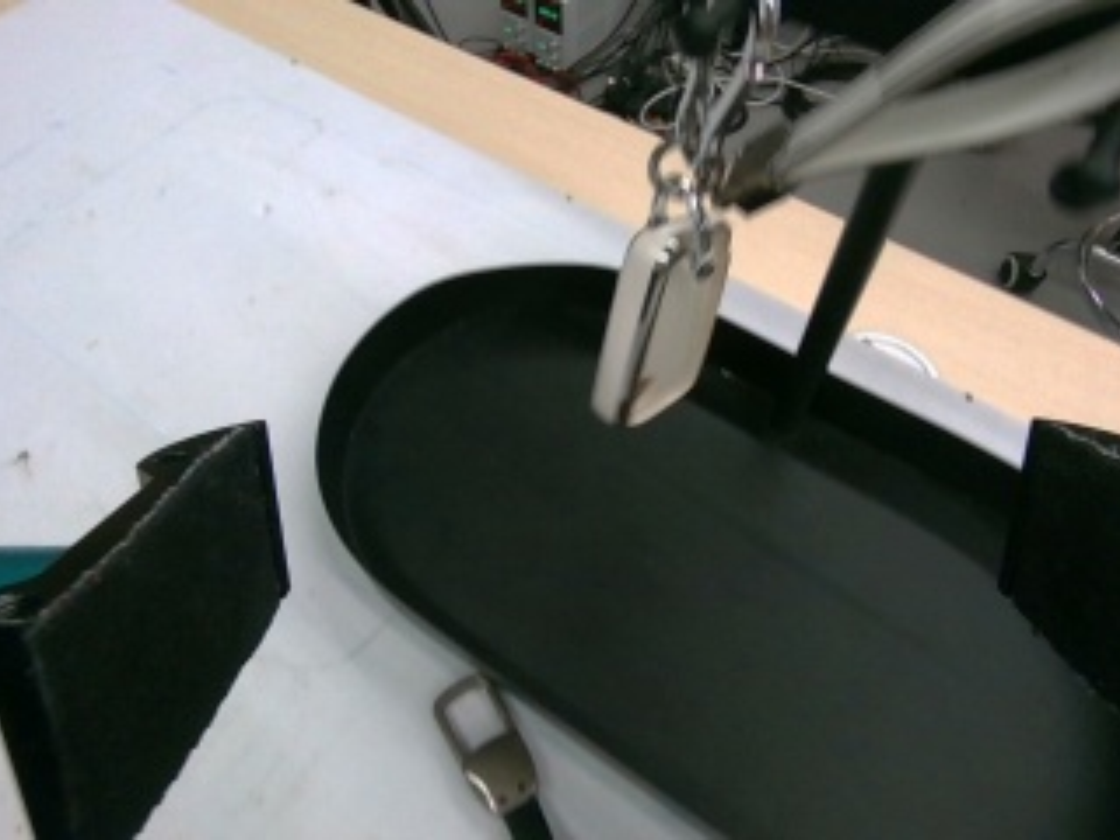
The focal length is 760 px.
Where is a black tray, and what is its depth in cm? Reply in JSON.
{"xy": [712, 582], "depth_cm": 26.7}
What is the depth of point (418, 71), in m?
0.461
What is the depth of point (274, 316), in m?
0.338
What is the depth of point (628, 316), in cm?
21.3
